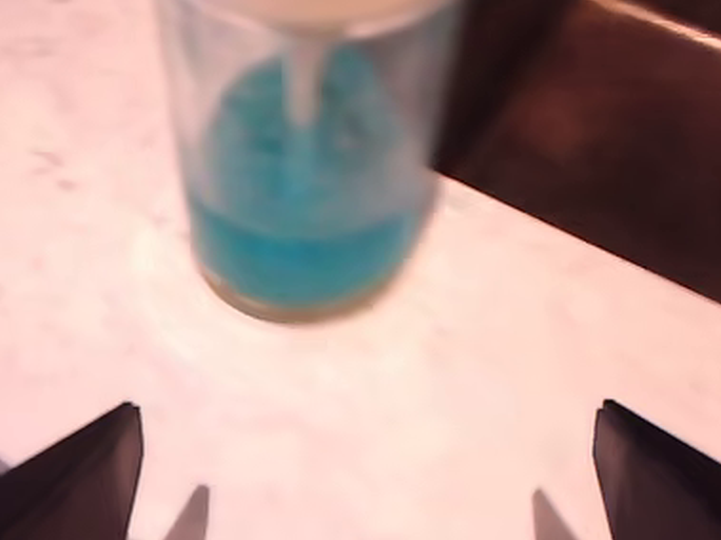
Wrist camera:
Operator: Please tell me whether the soap at pixel [301, 191] or point [661, 436] is farther from the camera.
Robot: From the camera's viewpoint, the farther of the soap at pixel [301, 191] and point [661, 436] is the soap at pixel [301, 191].
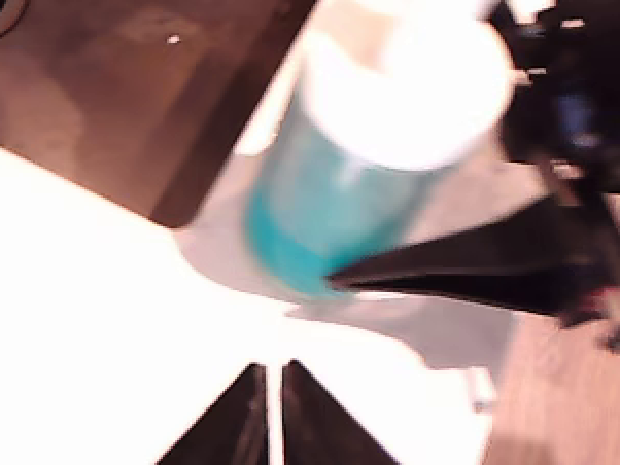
Operator: Please tell me whether point [553, 284] or the dispenser at pixel [404, 85] is farther from the camera.
Robot: From the camera's viewpoint, the farther of point [553, 284] and the dispenser at pixel [404, 85] is point [553, 284].
